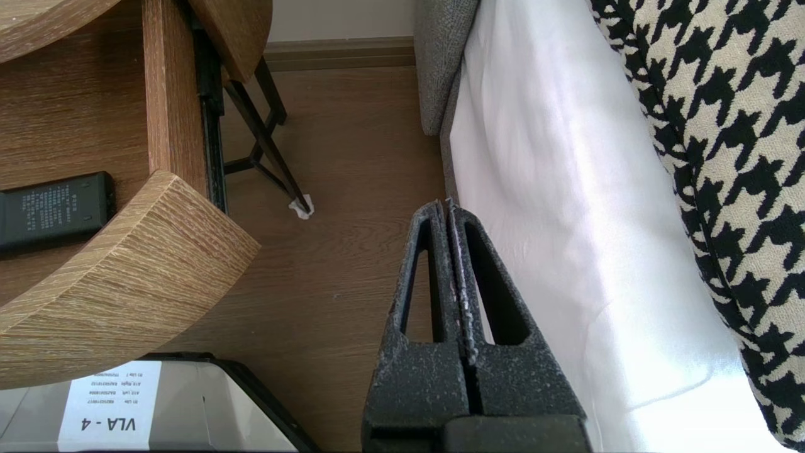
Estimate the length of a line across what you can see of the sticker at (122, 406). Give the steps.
True size ≈ 10.4 cm
Edge pixels: (65, 406), (154, 406)
Apparent size = 154 − 65 = 89 px
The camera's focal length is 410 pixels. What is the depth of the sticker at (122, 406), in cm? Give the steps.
Depth = focal length × true size ÷ apparent size = 410 × 10.4 ÷ 89 = 47.9 cm
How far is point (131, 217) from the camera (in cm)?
19.5
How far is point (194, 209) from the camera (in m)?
0.222
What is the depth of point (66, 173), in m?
0.324
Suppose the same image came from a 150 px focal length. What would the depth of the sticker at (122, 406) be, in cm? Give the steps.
Depth = focal length × true size ÷ apparent size = 150 × 10.4 ÷ 89 = 17.5 cm
